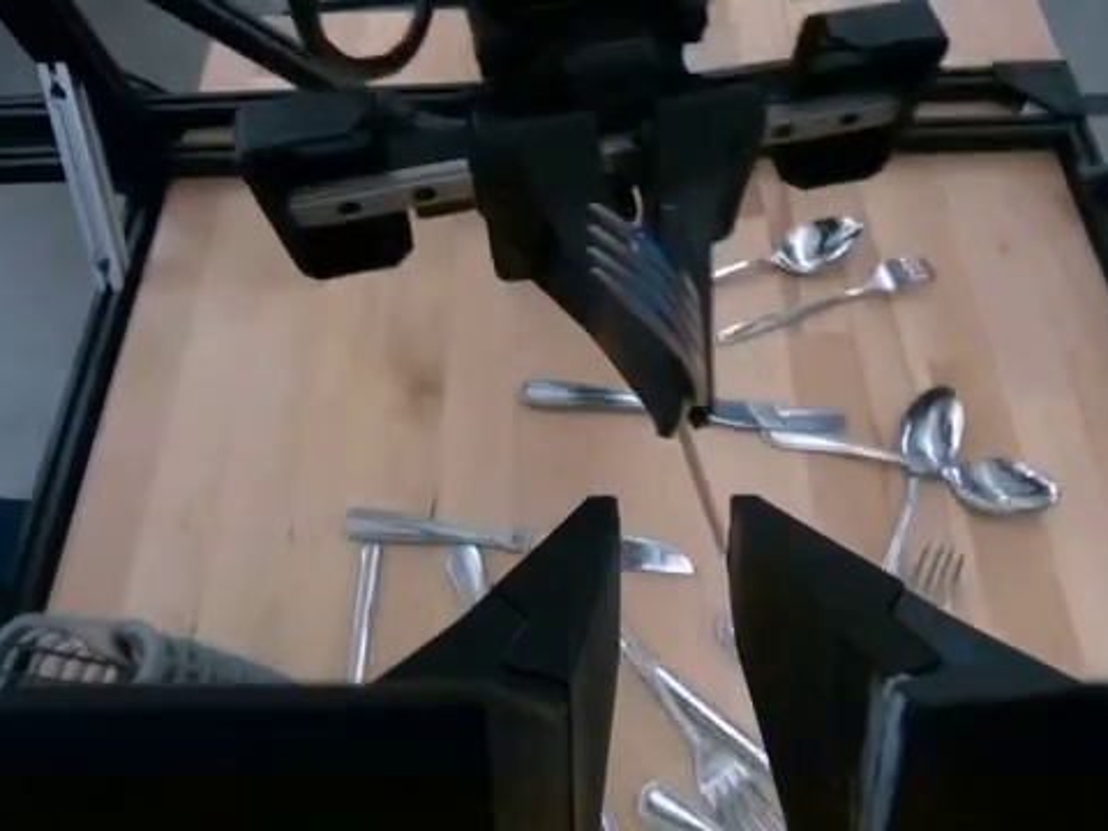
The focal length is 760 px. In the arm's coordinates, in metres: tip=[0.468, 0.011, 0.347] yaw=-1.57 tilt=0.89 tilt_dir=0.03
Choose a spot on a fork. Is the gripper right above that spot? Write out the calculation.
Fork: at (635, 282)
Where the gripper would land: (646, 768)
Offset right in the picture: about -0.004 m
Offset up in the picture: about 0.079 m
Picture right, in the arm's axes = (cos(yaw), sin(yaw)) = (cos(-1.57), sin(-1.57)) = (0.001, -1.000)
Picture up, in the arm's axes = (-sin(yaw), cos(yaw)) = (1.000, 0.001)
Move = offset right * picture right + offset up * picture up = -0.004 * (0.001, -1.000) + 0.079 * (1.000, 0.001) = (0.079, 0.004) m
Target = tip + move = (0.468, 0.011) + (0.079, 0.004) = (0.547, 0.015) m
Distance to move = sqrt(0.079^2 + 0.004^2) = 0.079 m
Lined up (within 0.02 m)? 0.079 >= 0.02, so no
